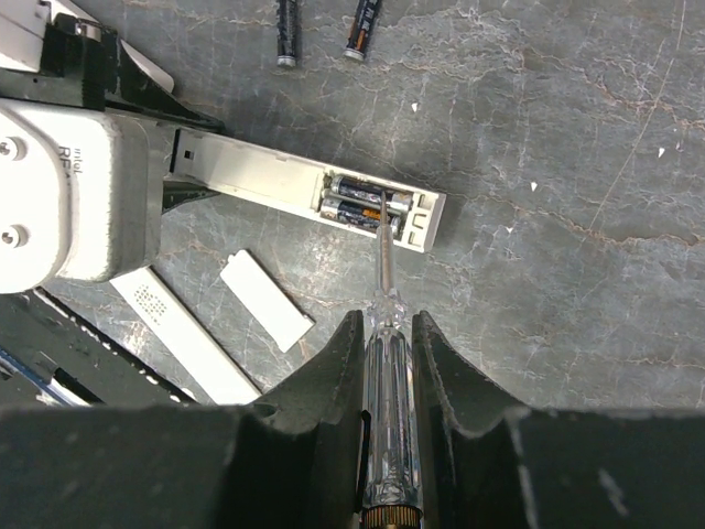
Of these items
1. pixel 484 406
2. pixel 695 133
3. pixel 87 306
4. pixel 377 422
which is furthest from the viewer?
pixel 87 306

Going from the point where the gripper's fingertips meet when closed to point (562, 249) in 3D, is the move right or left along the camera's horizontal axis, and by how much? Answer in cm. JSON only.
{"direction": "right", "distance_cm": 9.0}

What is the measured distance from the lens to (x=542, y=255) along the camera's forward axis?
0.746 ft

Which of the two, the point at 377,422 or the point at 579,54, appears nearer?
the point at 377,422

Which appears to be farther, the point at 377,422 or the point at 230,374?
the point at 230,374

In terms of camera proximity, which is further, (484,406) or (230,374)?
(230,374)

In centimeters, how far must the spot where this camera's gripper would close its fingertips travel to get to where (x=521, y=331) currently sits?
11.5

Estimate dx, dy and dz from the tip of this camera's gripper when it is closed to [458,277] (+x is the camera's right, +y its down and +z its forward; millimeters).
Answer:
(44, -11, 95)

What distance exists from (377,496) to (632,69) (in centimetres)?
21.3

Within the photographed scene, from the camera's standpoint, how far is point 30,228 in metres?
0.116

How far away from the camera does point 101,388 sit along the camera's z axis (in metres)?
0.344

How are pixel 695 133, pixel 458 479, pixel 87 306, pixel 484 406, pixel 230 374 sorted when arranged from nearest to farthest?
pixel 458 479, pixel 484 406, pixel 695 133, pixel 230 374, pixel 87 306

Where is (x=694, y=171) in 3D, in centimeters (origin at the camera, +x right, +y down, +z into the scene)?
(15.4, -4.2, 19.9)

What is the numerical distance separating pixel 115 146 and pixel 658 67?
0.713ft

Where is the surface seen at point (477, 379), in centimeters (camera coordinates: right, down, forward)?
(2.4, 2.2, 8.9)

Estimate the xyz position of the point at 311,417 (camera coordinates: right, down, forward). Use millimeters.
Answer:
(-6, 23, 72)

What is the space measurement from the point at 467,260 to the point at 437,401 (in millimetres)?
172

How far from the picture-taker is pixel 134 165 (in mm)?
124

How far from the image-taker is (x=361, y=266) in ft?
0.861

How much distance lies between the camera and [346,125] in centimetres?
25.6

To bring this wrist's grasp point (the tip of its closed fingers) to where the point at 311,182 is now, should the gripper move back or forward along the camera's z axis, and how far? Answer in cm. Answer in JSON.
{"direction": "forward", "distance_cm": 9.4}

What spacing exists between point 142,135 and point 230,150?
0.437 ft

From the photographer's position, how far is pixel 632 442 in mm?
31

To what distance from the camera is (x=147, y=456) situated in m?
0.033

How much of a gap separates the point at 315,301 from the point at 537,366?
12.6 cm

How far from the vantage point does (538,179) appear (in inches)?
8.82

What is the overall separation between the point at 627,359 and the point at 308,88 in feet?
0.706
